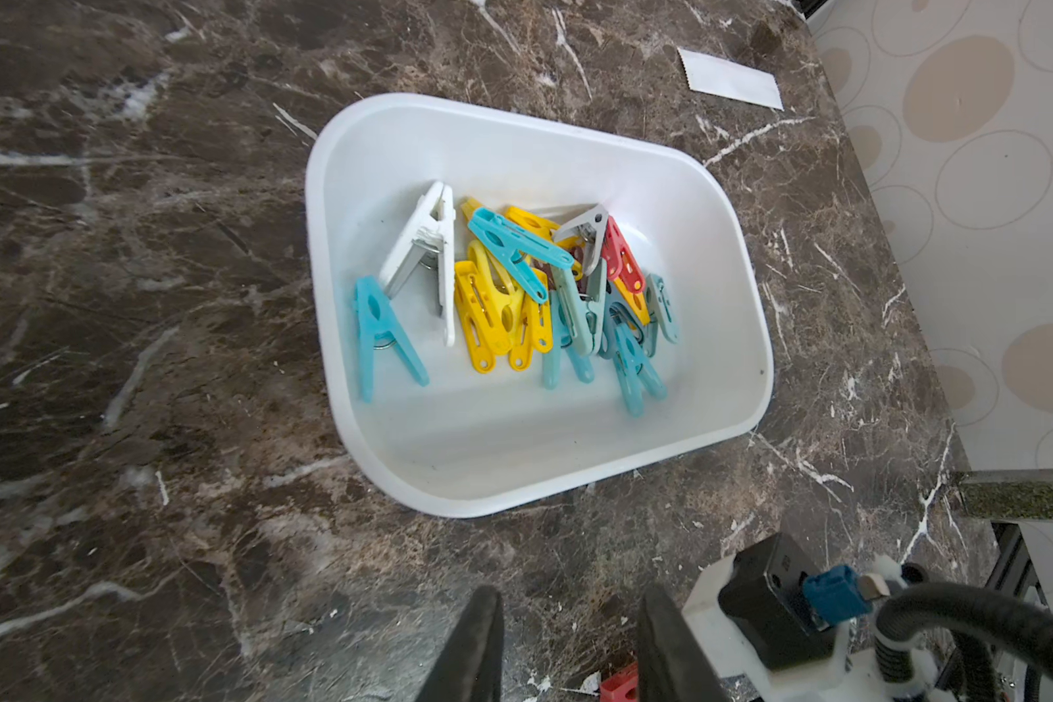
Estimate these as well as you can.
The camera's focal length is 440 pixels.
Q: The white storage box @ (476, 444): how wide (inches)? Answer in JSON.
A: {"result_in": 6.4}
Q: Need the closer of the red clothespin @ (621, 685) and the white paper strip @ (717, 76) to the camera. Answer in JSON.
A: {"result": "red clothespin"}
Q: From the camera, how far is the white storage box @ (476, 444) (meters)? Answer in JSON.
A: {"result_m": 0.230}
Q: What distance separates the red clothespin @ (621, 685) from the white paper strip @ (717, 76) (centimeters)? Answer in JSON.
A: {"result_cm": 48.1}
